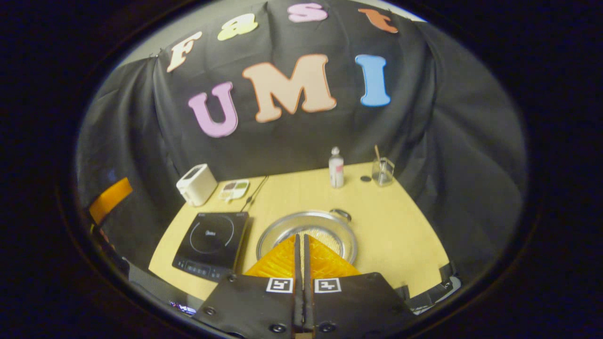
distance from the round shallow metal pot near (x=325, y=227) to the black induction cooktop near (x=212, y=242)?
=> about 15.3 in
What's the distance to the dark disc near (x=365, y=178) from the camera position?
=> about 27.0 in
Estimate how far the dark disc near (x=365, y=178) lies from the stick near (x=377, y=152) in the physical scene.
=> about 6.1 in
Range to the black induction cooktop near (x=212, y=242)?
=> about 15.5 in
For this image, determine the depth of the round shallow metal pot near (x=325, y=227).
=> about 17.6 in
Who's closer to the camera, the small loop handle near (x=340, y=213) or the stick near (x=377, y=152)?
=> the small loop handle
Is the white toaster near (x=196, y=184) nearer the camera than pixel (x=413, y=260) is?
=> no
